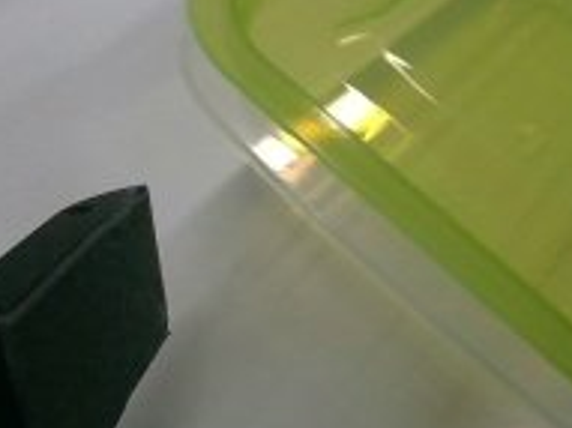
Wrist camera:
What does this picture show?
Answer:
A close-up, slightly blurry view shows a dark gripper finger at the lower left near a clear plastic container with a green see-through top on a pale surface.
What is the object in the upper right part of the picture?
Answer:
It is a clear plastic container with a translucent green lid.
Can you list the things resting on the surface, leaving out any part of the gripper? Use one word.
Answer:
Container
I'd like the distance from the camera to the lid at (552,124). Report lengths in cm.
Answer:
roughly 16.7 cm
